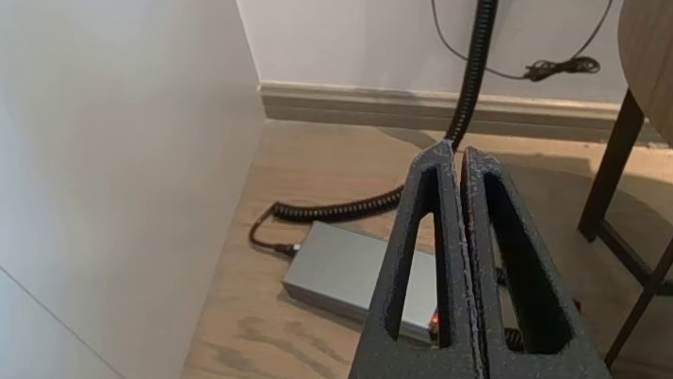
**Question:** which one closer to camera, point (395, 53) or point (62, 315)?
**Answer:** point (62, 315)

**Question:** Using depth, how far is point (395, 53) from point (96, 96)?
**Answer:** 456 millimeters

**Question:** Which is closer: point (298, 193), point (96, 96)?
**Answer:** point (96, 96)

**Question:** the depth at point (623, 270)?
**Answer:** 817 millimeters

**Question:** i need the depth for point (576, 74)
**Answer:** 869 millimeters

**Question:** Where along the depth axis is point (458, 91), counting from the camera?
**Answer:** 939 millimeters

